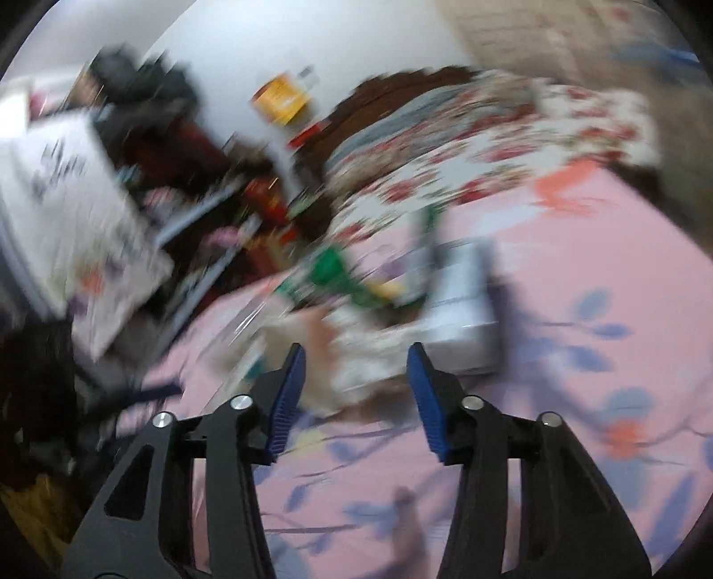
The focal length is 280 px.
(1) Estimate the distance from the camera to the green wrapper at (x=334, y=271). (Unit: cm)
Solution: about 22.0 centimeters
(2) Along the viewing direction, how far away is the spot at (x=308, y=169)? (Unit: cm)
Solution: about 215.7 centimeters
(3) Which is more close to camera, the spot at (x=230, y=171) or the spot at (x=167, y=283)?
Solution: the spot at (x=167, y=283)
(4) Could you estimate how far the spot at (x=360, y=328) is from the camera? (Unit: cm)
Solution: about 20.5 centimeters
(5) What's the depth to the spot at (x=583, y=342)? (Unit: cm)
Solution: about 14.0 centimeters
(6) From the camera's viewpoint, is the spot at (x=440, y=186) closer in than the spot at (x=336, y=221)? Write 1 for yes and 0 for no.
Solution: 1
